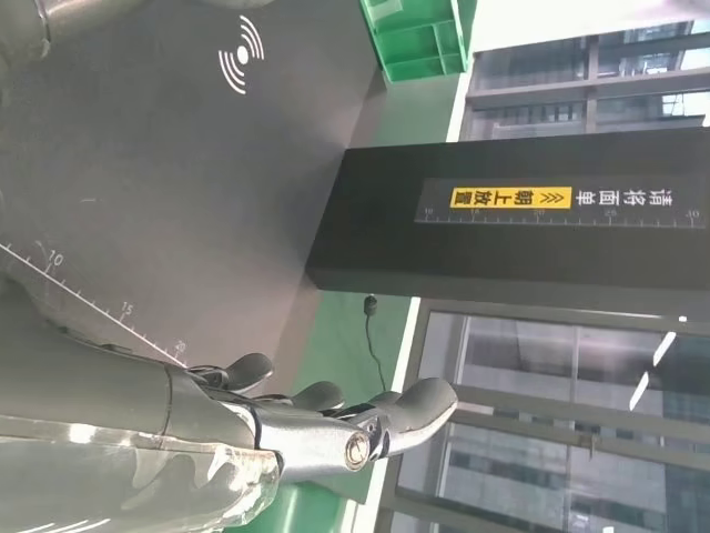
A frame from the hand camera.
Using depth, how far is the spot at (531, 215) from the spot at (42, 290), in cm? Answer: Straight line: 27.3 cm.
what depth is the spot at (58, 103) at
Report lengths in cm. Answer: That's 17.5 cm.
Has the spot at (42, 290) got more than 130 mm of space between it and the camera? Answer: yes
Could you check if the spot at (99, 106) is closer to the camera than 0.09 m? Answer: no
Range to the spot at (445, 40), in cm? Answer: It's 48.5 cm away.
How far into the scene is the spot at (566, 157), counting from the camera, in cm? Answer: The depth is 32.6 cm.
